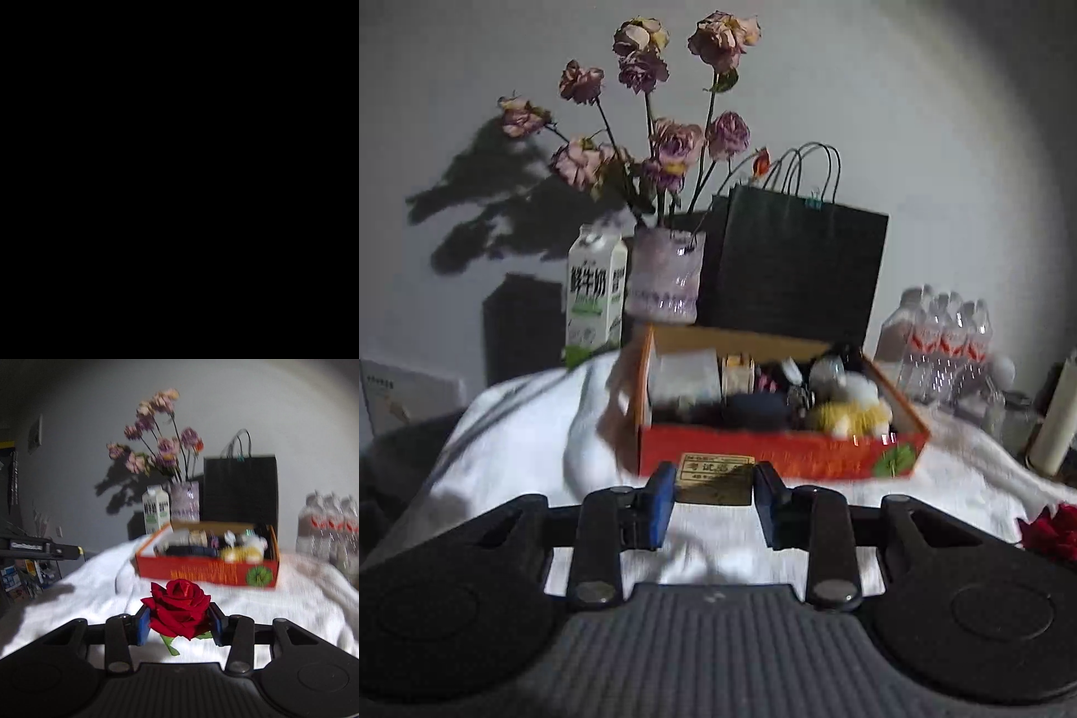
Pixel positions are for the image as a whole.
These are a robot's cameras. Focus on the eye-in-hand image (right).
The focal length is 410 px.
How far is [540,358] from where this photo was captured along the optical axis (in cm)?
82.5

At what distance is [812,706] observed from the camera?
3.5cm

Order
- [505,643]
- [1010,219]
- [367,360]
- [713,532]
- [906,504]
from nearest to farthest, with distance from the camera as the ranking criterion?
[505,643]
[906,504]
[713,532]
[1010,219]
[367,360]

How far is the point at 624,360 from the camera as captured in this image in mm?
522

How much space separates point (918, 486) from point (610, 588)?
47.3cm

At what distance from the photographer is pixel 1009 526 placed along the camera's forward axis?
36.2cm

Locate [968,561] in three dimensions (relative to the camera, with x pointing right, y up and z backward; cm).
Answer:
(4.6, -3.7, -5.9)

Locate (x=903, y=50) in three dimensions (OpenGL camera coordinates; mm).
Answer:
(354, 593, -564)

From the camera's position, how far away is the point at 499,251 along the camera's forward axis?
0.758 meters

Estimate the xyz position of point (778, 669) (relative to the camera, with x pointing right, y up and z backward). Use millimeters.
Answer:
(8, -40, -42)

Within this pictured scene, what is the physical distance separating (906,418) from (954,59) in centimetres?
71.7

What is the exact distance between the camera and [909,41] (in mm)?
555

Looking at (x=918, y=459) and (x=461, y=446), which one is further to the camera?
(x=918, y=459)

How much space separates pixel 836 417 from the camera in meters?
0.445

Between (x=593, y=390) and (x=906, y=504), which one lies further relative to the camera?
(x=593, y=390)

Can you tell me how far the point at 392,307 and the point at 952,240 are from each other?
4.262 ft

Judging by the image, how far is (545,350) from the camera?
81.8 centimetres

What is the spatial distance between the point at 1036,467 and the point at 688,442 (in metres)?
0.601

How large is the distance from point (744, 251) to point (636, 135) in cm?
31.1

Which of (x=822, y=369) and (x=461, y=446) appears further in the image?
(x=822, y=369)

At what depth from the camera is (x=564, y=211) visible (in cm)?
72.5

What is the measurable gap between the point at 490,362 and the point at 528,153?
1.530 feet

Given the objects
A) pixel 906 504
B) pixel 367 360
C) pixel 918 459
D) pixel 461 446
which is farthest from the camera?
pixel 367 360
